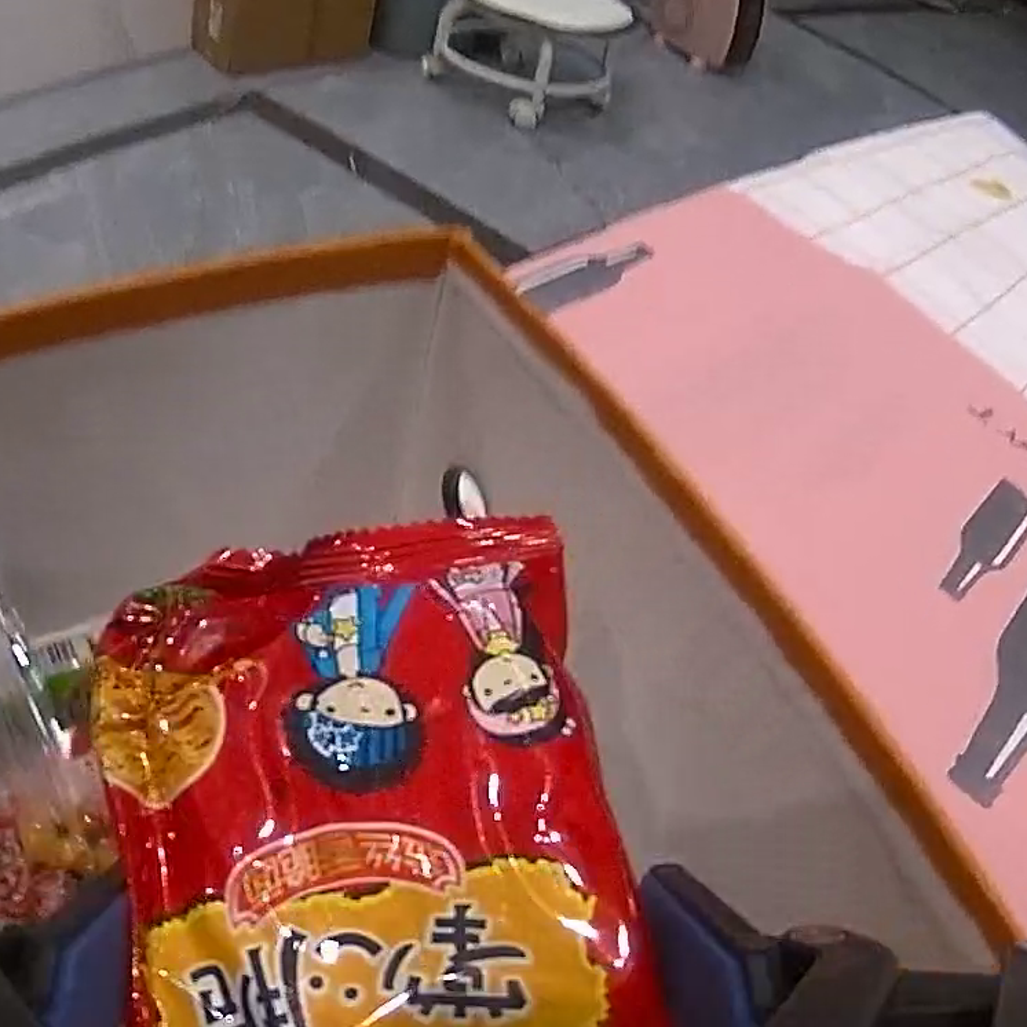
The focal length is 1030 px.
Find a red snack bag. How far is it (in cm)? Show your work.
Location: (348, 761)
Edges: (127, 874), (618, 840)
Span in pixels = sqrt((618 - 127)^2 + (874 - 840)^2) = 492 px
Actual span ≈ 5.7 cm
Depth = focal length * actual span / span in pixels = 1030 * 5.7 / 492 = 11.9 cm
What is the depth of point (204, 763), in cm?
11.9
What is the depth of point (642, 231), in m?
0.471
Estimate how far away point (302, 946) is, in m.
0.107
